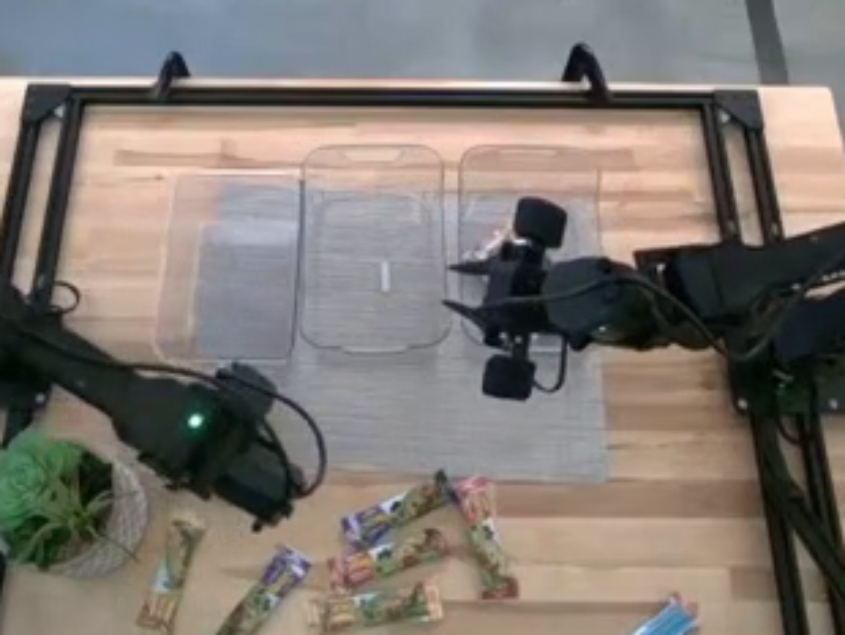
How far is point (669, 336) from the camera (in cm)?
70.5
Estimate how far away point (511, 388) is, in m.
0.791
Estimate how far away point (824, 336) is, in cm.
88.0
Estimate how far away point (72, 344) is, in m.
0.678
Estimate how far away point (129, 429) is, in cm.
69.3
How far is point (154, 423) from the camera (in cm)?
70.1
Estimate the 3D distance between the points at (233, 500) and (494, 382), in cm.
25.6
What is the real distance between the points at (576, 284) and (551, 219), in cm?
13.8
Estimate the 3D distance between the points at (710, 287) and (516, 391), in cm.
19.7
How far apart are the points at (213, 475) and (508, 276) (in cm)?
30.5
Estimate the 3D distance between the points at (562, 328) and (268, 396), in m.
0.303
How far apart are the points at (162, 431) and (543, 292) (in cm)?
34.4
